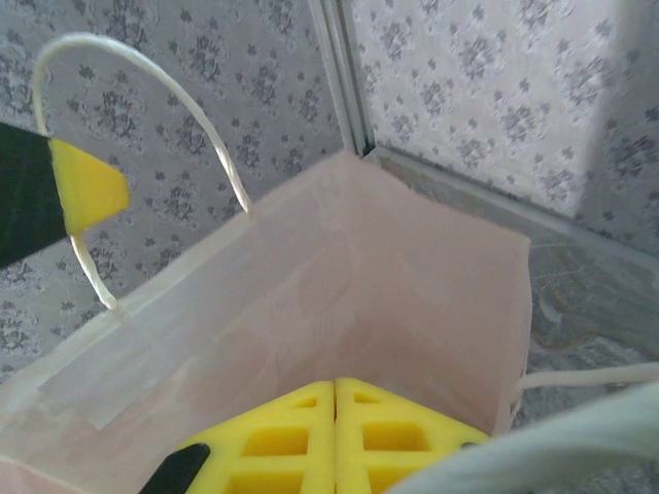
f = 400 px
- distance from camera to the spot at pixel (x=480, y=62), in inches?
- It's about 17.0 in away.
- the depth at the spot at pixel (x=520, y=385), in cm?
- Looks like 36.9 cm.
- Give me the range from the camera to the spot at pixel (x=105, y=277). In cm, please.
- I'd say 48.3 cm.
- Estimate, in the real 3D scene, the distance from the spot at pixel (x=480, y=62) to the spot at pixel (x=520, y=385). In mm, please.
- I get 335 mm.
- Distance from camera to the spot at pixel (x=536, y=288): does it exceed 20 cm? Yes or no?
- yes
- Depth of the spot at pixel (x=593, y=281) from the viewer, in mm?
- Roughly 416 mm.
